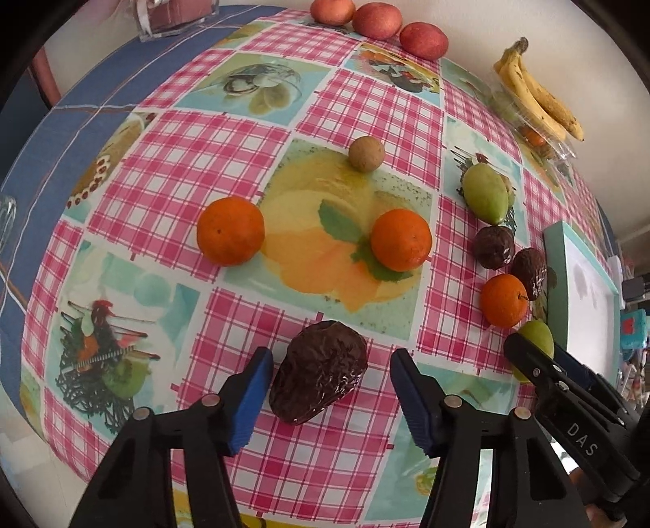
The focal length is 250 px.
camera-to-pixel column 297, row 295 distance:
5 inches
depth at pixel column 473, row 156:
8 inches
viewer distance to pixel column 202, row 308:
5 inches
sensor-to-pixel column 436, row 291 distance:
6 inches
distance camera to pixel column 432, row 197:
7 inches
